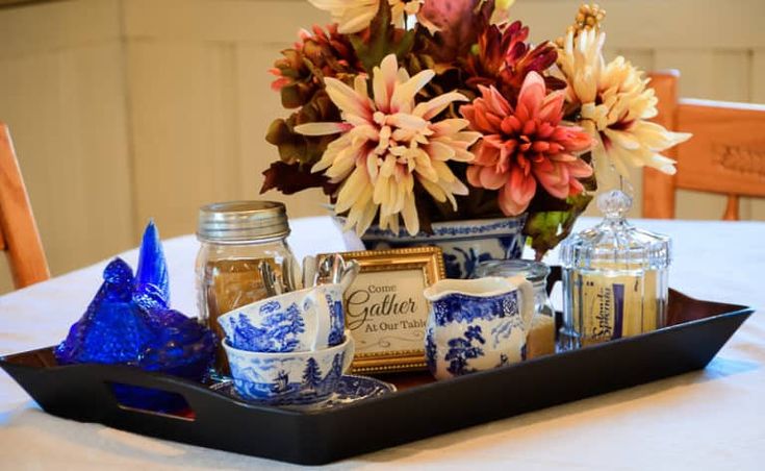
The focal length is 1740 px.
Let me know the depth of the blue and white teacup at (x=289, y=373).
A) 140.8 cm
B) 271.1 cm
A)
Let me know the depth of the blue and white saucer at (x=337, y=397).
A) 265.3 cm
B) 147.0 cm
B)
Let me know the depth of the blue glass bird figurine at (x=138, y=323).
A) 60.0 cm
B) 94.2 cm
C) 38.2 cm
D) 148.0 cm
D)
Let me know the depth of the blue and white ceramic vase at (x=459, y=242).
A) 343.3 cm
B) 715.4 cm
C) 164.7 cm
C)
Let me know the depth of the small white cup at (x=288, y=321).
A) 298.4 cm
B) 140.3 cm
B)
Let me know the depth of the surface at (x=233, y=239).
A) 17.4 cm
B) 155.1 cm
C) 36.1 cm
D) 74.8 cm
B)
